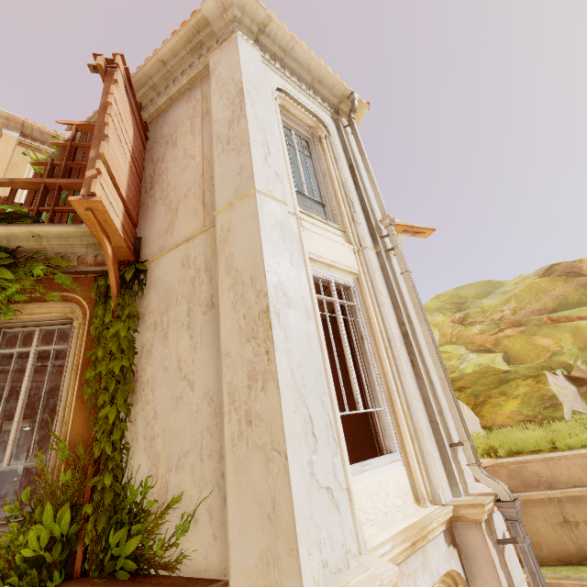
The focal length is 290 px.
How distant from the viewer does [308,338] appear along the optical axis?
10.5 ft

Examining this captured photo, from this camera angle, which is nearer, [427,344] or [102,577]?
[102,577]

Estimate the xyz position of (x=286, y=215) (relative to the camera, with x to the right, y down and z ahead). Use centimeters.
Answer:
(-9, -103, 391)

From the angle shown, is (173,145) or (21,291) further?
(173,145)

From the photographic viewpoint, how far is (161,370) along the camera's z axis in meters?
3.79

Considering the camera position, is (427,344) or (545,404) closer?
(427,344)

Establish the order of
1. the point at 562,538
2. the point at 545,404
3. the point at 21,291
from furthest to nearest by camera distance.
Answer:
the point at 545,404 > the point at 562,538 > the point at 21,291

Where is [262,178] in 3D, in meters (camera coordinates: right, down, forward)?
(-0.41, -1.54, 3.93)

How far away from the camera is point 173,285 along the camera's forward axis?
4219 millimetres

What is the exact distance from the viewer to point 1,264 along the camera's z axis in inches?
176

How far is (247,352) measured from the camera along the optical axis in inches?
117

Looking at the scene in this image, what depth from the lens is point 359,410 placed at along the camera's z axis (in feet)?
12.6

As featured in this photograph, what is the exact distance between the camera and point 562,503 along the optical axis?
207 inches

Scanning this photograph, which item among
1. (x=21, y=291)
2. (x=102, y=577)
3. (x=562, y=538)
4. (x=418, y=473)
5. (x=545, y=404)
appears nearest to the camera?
(x=102, y=577)

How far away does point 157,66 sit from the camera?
6039 millimetres

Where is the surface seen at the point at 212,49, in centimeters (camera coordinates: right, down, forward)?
(-158, -474, 570)

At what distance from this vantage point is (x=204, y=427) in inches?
124

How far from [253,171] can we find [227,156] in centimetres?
73

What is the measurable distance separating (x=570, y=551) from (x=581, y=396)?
5602mm

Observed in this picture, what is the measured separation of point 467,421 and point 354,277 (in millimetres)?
6891

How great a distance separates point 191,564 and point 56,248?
4769 millimetres

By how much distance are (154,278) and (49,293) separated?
5.22 ft

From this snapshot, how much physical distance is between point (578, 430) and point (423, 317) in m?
5.34
